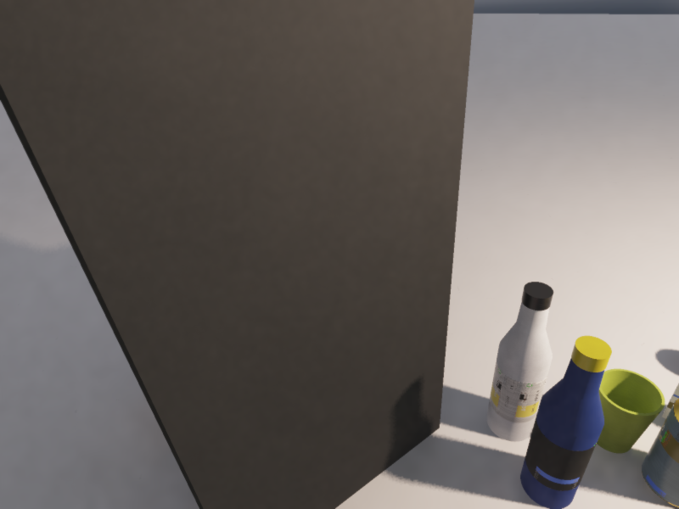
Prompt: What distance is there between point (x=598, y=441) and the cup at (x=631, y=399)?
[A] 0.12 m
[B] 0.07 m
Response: [B]

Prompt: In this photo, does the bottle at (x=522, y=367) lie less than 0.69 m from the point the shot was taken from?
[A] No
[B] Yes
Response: [B]

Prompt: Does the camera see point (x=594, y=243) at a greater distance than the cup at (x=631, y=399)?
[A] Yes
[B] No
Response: [A]

